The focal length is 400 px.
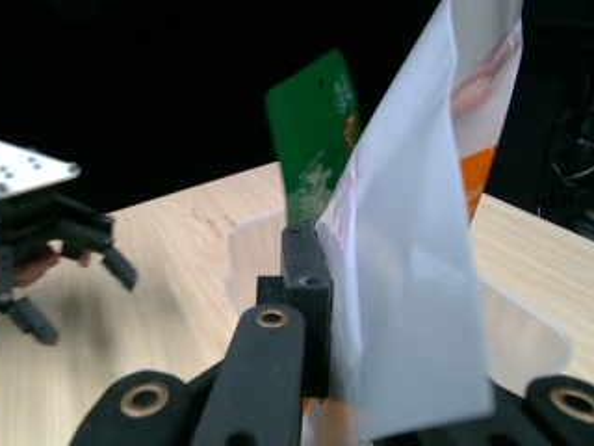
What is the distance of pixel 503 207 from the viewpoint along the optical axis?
0.52 meters

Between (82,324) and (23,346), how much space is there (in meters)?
0.06

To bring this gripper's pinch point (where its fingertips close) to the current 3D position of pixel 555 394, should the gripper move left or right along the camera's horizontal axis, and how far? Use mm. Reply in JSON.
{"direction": "right", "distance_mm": 33}

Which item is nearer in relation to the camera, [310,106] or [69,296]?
[310,106]

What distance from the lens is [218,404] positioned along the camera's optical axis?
0.05m

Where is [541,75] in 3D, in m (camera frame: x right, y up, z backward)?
(0.716, 0.434, -1.215)

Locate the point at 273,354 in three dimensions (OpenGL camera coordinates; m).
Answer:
(-0.004, -0.020, -0.062)

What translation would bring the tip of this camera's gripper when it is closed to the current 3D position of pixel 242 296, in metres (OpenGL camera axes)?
(-0.054, -0.062, -0.264)

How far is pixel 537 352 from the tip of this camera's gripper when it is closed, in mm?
221

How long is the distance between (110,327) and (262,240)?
17.7 cm

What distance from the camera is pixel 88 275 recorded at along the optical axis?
0.47 m

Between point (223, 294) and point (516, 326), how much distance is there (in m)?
0.27

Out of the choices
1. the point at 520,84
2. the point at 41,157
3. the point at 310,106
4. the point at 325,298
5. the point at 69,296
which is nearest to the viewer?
the point at 325,298

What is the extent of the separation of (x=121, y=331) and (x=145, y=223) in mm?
205

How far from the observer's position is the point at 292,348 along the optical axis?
2.51 inches

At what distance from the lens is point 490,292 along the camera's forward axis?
10.99 inches

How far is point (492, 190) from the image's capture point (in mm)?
1455

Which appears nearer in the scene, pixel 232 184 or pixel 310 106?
pixel 310 106

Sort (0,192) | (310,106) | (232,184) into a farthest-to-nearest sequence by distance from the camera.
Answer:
(232,184)
(0,192)
(310,106)

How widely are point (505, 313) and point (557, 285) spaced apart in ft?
0.55

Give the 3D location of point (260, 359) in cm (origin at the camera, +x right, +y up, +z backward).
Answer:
(-0.6, -2.1, -6.1)

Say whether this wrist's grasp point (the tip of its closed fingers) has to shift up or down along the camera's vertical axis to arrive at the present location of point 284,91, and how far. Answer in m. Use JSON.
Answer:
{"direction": "up", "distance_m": 0.075}

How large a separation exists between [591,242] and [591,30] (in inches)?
38.12

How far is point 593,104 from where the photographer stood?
1465mm

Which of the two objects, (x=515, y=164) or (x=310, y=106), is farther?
(x=515, y=164)

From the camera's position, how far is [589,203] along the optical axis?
157.7 cm

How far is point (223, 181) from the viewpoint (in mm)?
651
